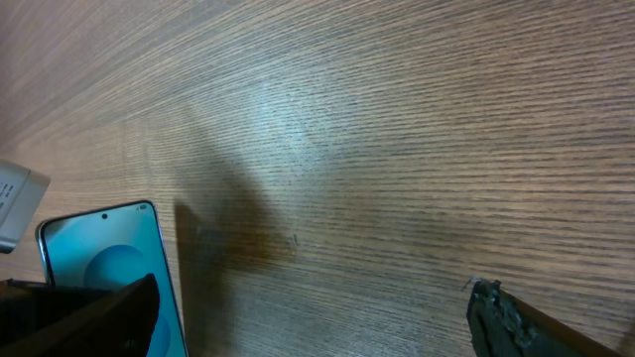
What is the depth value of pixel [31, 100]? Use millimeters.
418
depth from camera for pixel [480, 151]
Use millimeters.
128
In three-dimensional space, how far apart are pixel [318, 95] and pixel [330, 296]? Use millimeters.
106
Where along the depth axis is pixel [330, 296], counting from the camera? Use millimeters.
170
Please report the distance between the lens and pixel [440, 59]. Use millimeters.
135
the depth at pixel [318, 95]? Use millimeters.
170
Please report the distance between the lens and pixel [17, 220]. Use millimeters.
156
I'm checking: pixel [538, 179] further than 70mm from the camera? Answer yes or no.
yes
